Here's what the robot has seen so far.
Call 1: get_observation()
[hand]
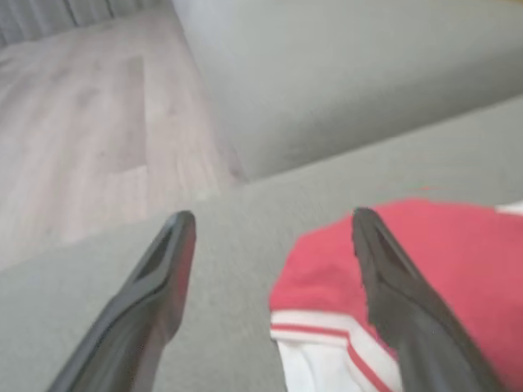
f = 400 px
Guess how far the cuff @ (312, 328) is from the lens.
8.6 inches, roughly.
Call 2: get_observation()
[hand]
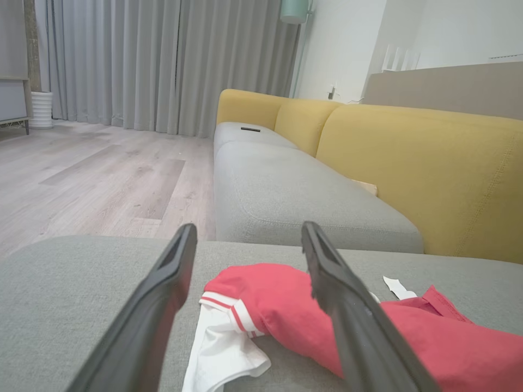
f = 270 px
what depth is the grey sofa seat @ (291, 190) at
That's 32.2 inches.
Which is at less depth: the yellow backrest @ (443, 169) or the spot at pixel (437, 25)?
The yellow backrest @ (443, 169), by the look of it.
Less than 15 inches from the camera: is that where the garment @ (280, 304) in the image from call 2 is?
yes
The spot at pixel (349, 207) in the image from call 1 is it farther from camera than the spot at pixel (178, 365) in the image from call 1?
yes
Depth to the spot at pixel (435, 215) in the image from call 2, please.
Roughly 31.9 inches from the viewpoint.
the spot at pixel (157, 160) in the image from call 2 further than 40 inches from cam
yes
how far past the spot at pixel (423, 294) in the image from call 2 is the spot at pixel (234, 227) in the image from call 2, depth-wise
Estimated 13.9 inches.
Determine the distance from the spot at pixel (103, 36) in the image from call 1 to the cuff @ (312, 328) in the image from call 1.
The distance is about 118.1 inches.
